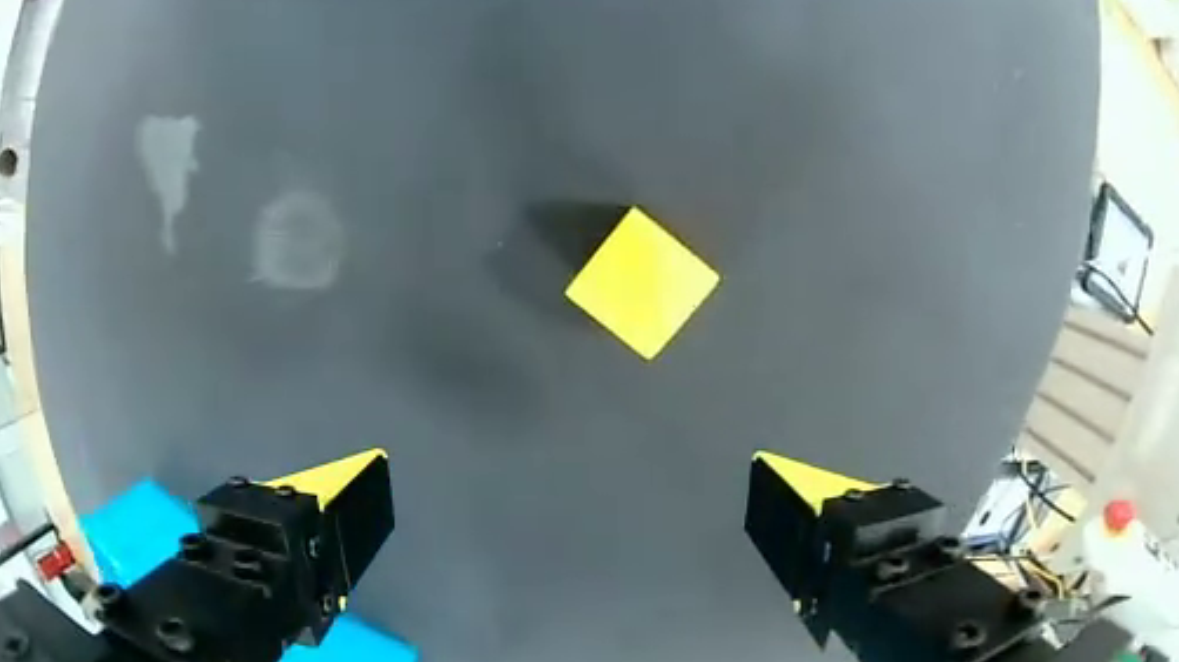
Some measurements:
Input: Any idea how wide the yellow cube is, in cm? Roughly is fine. Write numbers in words.
Output: Three centimetres.
Input: Give the depth of the yellow cube relative to the camera. Measure in cm. Roughly is fine. Write numbers in words.
Output: Thirteen centimetres.
